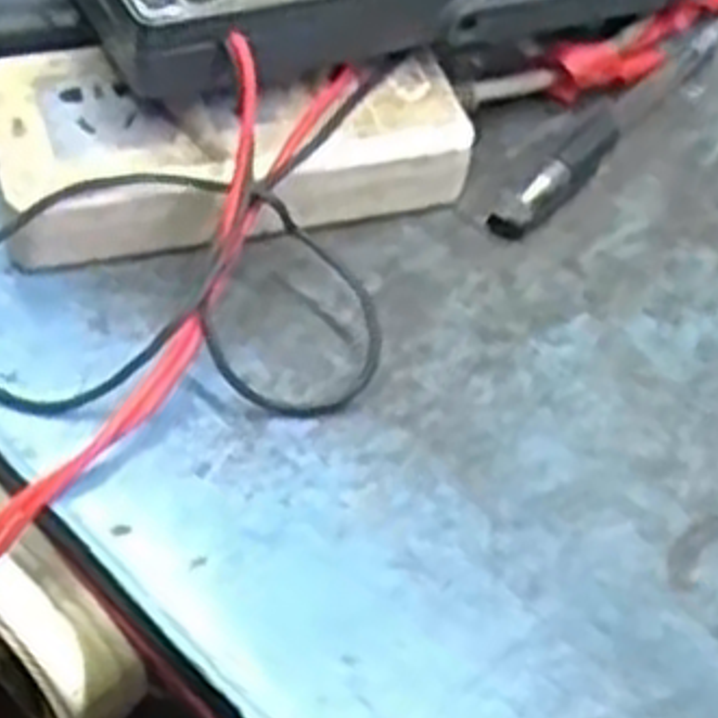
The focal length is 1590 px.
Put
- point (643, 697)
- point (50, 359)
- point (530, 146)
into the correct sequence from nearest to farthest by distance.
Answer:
point (643, 697) → point (50, 359) → point (530, 146)

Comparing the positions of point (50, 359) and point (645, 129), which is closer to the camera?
point (50, 359)

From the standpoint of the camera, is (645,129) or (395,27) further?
(645,129)

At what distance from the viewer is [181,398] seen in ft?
1.504

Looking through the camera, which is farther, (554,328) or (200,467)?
(554,328)

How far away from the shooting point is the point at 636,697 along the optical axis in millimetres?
417

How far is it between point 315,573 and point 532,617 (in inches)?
2.26

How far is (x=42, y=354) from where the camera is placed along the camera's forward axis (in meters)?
0.468

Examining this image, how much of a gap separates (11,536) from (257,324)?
97 mm

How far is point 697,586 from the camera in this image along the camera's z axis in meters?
0.440

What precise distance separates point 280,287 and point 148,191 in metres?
0.053

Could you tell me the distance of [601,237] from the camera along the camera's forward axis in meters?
0.521

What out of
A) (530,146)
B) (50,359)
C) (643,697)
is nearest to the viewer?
(643,697)

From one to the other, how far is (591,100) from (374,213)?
0.330 feet

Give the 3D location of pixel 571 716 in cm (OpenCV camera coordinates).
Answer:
(5.2, 8.8, 41.1)

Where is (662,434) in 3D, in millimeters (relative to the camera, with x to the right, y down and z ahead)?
(87, 21, 470)

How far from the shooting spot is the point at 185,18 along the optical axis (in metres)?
0.452

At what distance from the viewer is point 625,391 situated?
48.1cm

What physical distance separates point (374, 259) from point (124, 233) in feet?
0.262

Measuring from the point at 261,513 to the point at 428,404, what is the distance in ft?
0.201

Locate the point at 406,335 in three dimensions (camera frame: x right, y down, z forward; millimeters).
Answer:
(14, -7, 484)

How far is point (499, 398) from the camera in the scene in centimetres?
47.3

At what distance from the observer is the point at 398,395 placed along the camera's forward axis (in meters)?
0.469
